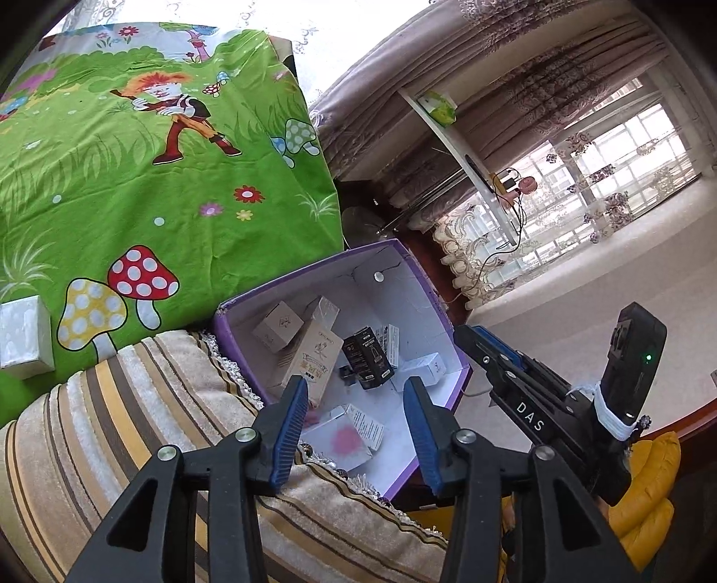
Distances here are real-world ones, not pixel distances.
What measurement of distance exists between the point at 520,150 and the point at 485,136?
0.651ft

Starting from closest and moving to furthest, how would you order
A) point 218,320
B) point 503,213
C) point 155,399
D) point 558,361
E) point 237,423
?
point 155,399 → point 237,423 → point 218,320 → point 503,213 → point 558,361

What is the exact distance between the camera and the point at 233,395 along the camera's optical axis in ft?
0.54

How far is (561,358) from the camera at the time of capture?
3.308 ft

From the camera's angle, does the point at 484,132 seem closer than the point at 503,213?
No

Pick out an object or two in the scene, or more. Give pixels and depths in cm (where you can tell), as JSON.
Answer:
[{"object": "purple cardboard box", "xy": [314, 274]}, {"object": "striped cushion", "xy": [135, 426], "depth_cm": 9.4}, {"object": "white box", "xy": [23, 337]}]

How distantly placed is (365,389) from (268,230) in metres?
0.26

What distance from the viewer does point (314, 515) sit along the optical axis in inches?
4.32

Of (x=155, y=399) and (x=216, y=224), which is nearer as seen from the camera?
(x=155, y=399)

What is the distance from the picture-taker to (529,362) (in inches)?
7.55

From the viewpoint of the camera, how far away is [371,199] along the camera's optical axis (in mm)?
1633

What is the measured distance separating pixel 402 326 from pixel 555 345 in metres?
1.12

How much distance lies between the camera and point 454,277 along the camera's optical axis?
1674 mm

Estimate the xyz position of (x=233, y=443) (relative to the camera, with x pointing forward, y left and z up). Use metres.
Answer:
(0.070, 0.036, -0.040)

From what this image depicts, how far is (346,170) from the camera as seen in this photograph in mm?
1265

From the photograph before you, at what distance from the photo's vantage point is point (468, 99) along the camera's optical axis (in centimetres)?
104.1

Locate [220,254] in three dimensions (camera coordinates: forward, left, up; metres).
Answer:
(0.225, 0.120, 0.051)

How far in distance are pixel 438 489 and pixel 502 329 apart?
145.2cm
